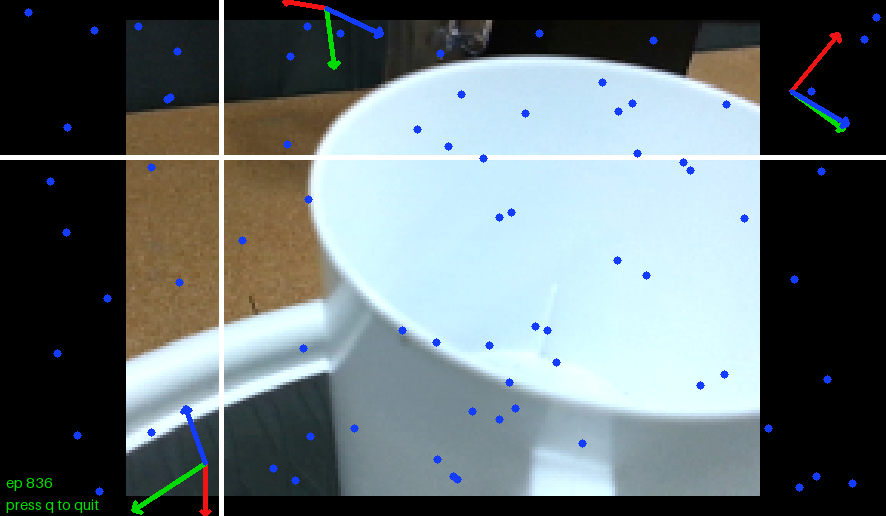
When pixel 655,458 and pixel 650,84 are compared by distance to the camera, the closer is pixel 655,458.
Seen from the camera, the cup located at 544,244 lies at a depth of 13 cm.
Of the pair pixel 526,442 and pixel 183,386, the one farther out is pixel 183,386.
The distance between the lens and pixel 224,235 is 50 cm.
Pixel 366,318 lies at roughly 7 cm from the camera.
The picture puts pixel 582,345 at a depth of 14 cm.
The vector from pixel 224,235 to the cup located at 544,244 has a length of 41 cm.
